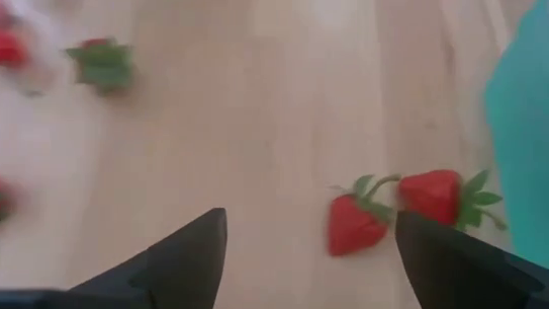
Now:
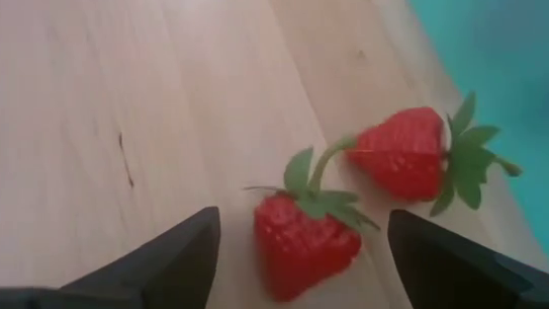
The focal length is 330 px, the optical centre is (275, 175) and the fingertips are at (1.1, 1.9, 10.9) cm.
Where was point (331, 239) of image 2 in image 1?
[366, 226]
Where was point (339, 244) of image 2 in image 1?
[370, 230]
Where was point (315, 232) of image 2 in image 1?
[359, 219]
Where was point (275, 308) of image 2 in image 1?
[328, 259]
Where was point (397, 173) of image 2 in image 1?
[422, 204]
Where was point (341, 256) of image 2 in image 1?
[371, 237]
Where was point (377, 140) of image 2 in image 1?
[414, 182]
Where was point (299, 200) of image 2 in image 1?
[356, 201]
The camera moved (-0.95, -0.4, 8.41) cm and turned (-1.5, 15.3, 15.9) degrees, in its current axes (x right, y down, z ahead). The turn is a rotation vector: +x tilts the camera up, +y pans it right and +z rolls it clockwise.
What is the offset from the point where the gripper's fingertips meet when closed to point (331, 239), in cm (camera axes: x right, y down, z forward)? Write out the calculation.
In image 1: (366, 226)
Lens distortion: small
With the camera's turn undone = (366, 226) rotated by (1.5, -15.3, -15.9) degrees = (285, 202)
Shift in x = 285 - 331 = -46 px
Pixels from centre = 285 - 275 = 10 px
Depth = (focal length * move right - pixels from centre * move ahead) / shift = (330 * (-0.95) - 10 * 8.41) / (-46) = (-313.5 - 84.1) / (-46) = -397.6 / (-46) = 8.6 cm
Right of the camera = (x - centre x) * depth / focal length = (331 - 275) * 8.6 / 330 = 1.5 cm
Down from the camera = (y - centre y) * depth / focal length = (239 - 175) * 8.6 / 330 = 1.7 cm
From the fingertips = (right, down, depth) - fingertips = (1.5, 1.7, 8.6) - (1.1, 1.9, 10.9) = (0.4, -0.2, -2.3) cm
Is that point where the fingertips would close? yes
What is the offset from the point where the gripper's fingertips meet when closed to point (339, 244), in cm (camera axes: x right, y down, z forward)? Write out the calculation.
In image 1: (370, 230)
Lens distortion: small
With the camera's turn undone = (370, 230) rotated by (1.5, -15.3, -15.9) degrees = (290, 204)
Shift in x = 290 - 339 = -49 px
Pixels from centre = 290 - 275 = 15 px
Depth = (focal length * move right - pixels from centre * move ahead) / shift = (330 * (-0.95) - 15 * 8.41) / (-49) = (-313.5 - 126.15) / (-49) = -439.65 / (-49) = 9.0 cm
Right of the camera = (x - centre x) * depth / focal length = (339 - 275) * 9.0 / 330 = 1.7 cm
Down from the camera = (y - centre y) * depth / focal length = (244 - 175) * 9.0 / 330 = 1.9 cm
From the fingertips = (right, down, depth) - fingertips = (1.7, 1.9, 9.0) - (1.1, 1.9, 10.9) = (0.6, 0.0, -1.9) cm
Is that point where the fingertips would close? yes
